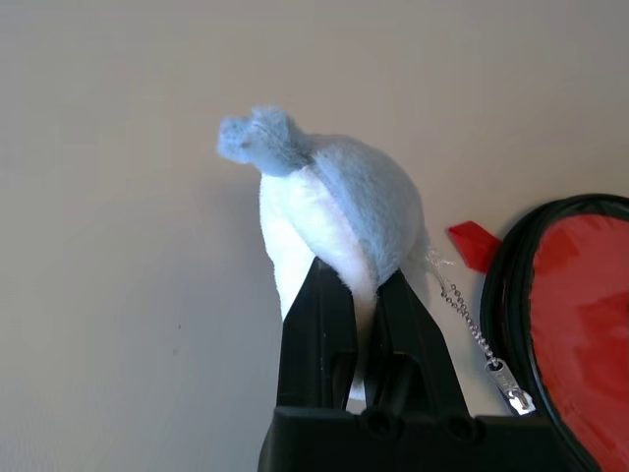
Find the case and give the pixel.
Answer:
(579, 296)

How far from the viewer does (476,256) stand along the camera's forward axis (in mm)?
222

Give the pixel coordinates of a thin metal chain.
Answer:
[471,322]

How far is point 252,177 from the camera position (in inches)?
8.35

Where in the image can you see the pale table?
(117, 246)

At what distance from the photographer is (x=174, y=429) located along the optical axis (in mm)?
168
